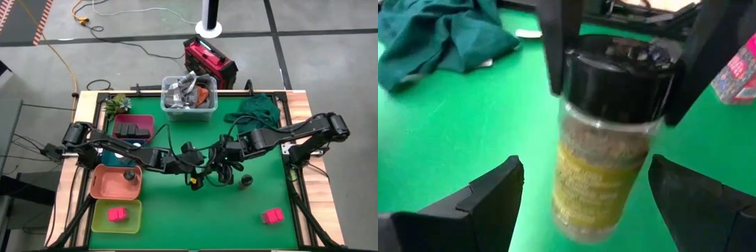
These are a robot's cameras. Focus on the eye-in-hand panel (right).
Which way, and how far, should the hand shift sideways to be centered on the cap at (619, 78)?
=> right by 0.007 m
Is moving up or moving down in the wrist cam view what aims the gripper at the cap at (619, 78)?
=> up
